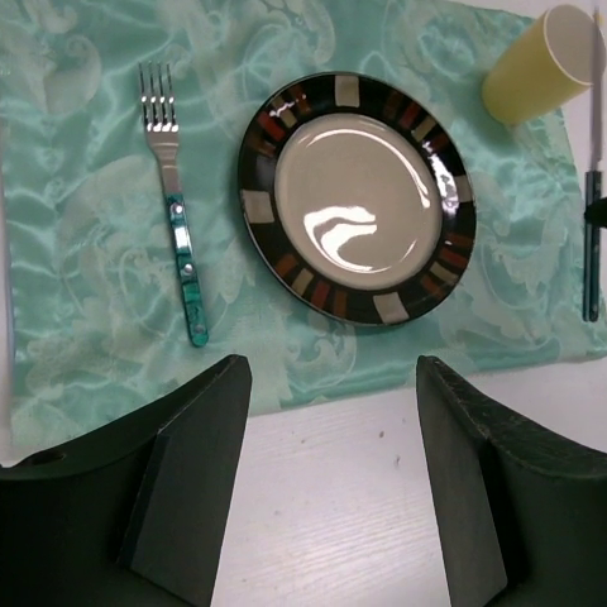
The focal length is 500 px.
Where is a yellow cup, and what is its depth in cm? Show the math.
Position in the image: (536, 63)
Opposite edges: (516, 40), (574, 97)
Size in pixels = √((574 - 516)² + (97 - 40)²) = 81 px
Actual size ≈ 7.6 cm
Distance = focal length · actual size / size in pixels = 500 · 7.6 / 81 = 46.9 cm
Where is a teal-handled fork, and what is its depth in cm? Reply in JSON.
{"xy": [177, 215], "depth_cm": 37.0}
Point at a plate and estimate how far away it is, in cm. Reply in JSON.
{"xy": [357, 196], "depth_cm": 43.4}
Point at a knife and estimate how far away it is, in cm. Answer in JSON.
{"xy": [592, 190], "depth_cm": 37.0}
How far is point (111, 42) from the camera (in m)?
0.37
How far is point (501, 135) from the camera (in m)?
0.52
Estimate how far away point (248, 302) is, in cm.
38.8
